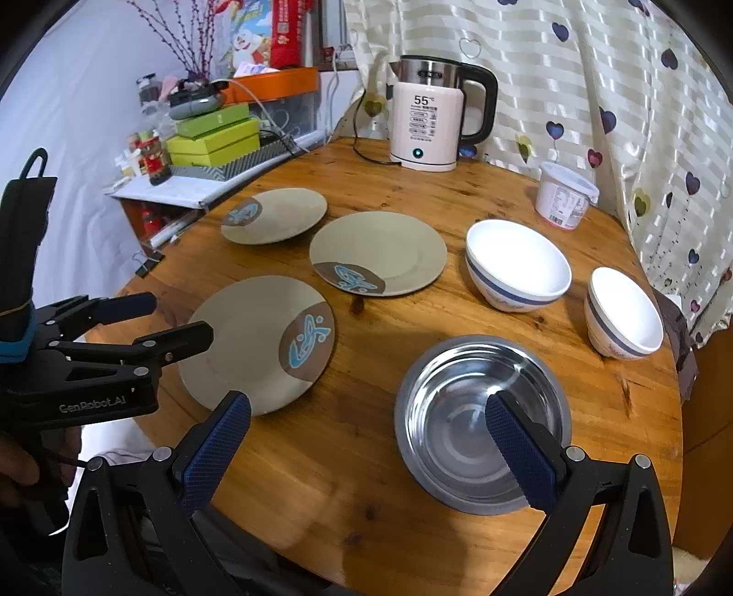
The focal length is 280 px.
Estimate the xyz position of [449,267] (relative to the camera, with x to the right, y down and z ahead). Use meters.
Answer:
(0.095, -0.049, 0.308)

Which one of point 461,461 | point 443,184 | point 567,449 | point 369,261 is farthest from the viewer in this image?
point 443,184

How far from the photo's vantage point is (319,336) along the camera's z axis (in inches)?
9.25

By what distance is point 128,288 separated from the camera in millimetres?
297

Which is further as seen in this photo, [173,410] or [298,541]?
[173,410]

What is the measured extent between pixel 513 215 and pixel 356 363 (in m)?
0.362

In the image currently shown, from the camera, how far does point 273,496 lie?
0.159 m

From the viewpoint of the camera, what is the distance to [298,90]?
559mm

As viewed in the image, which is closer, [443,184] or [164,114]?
[443,184]

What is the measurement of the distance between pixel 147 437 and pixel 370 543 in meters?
0.208

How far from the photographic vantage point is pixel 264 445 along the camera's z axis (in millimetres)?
184

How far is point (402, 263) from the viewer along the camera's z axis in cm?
29.8

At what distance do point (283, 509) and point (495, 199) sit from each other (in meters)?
0.523

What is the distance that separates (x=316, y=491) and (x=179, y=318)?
9.04 inches

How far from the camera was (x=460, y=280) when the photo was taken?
29.5cm

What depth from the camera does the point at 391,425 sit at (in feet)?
0.646

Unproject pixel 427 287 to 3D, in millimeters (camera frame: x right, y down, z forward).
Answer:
(64, -25, 288)
